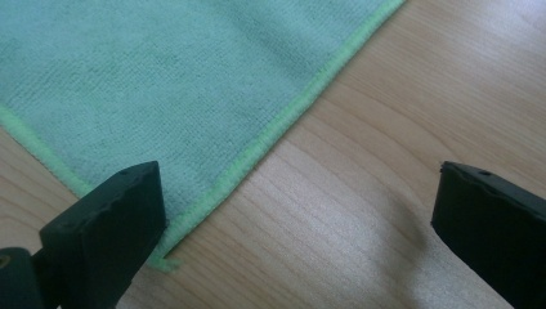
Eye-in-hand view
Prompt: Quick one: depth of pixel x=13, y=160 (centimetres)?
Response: 11.3 centimetres

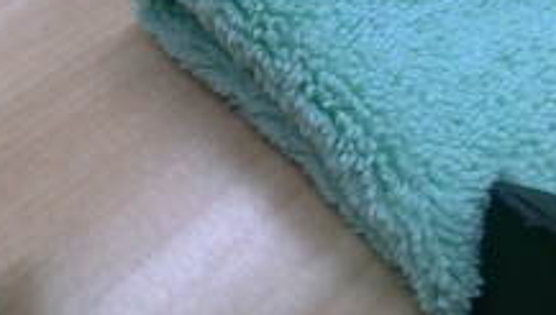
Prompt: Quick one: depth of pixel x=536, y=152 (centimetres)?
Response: 9.7 centimetres

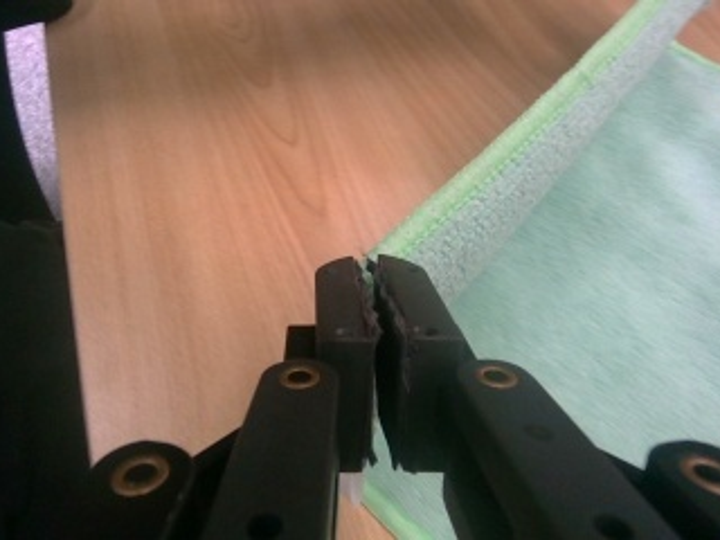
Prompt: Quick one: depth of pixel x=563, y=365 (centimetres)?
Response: 16.6 centimetres

